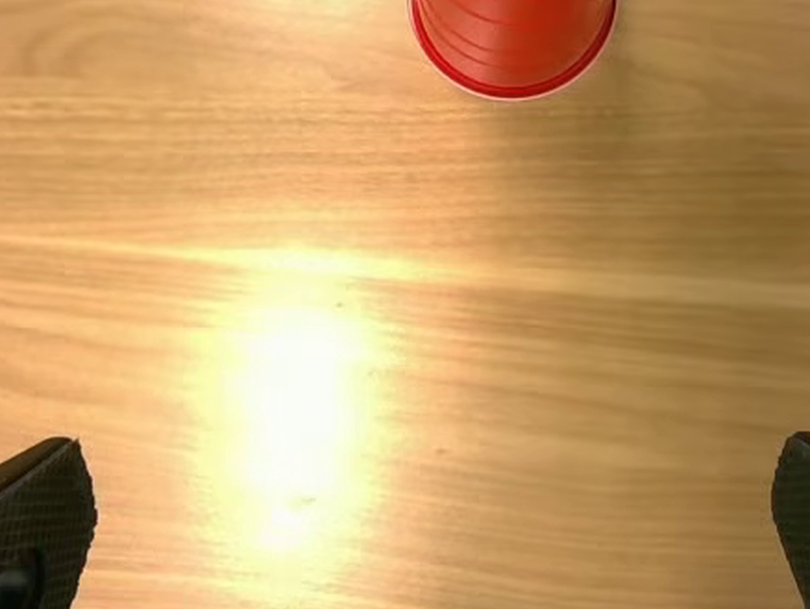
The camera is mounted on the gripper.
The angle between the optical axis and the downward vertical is 7 degrees.
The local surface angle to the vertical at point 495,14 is 8 degrees.
